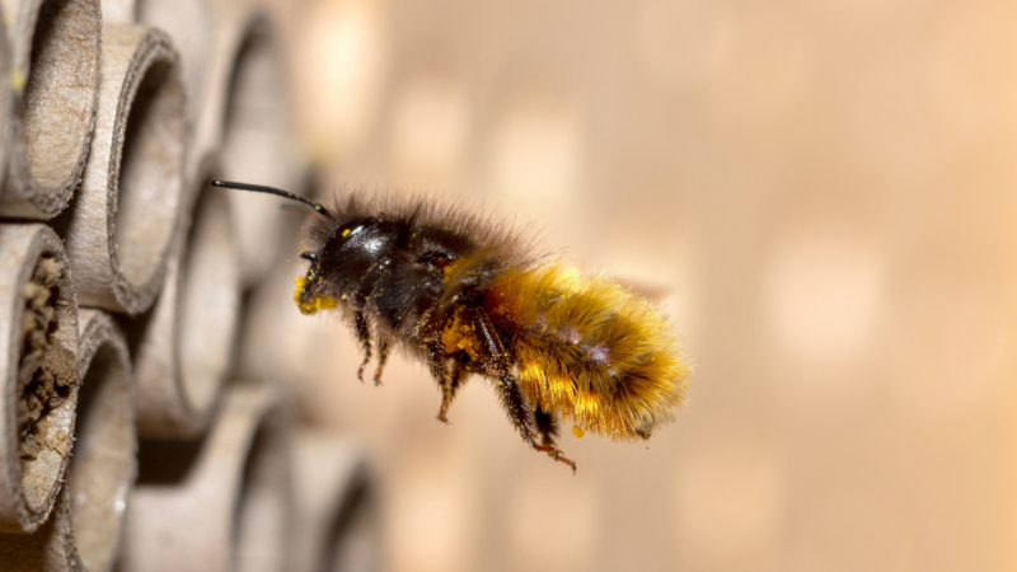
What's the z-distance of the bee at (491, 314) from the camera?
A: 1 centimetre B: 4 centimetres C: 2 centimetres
B
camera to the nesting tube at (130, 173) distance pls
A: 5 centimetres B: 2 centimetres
A
